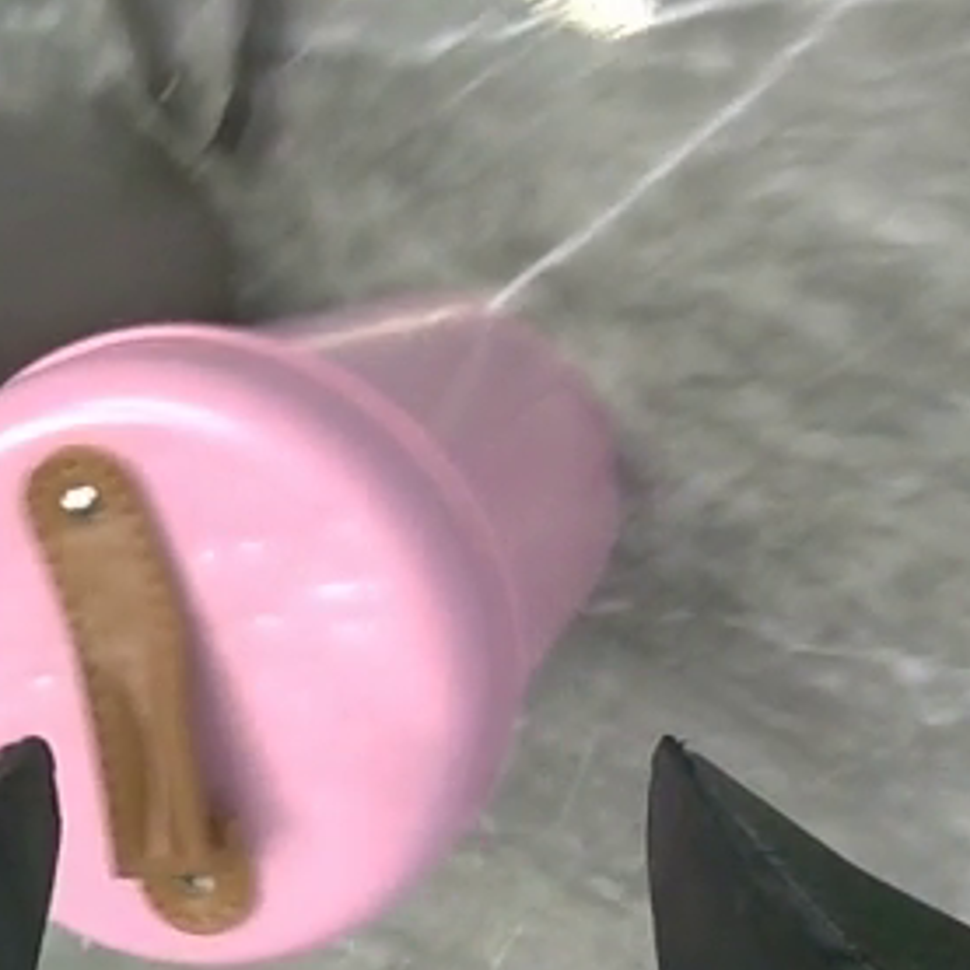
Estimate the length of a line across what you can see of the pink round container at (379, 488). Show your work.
Real span ≈ 10.1 cm
Edge pixels: (225, 331), (279, 952)
Span in pixels = √((279 - 225)² + (952 - 331)²) = 623 px
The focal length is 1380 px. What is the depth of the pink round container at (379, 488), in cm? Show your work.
Depth = focal length × real span / span in pixels = 1380 × 10.1 / 623 = 22.4 cm
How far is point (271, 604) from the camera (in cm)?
20.9
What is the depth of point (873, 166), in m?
0.318
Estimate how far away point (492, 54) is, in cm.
33.6
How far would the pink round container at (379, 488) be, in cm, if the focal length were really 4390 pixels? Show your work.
Depth = focal length × real span / span in pixels = 4390 × 10.1 / 623 = 71.2 cm
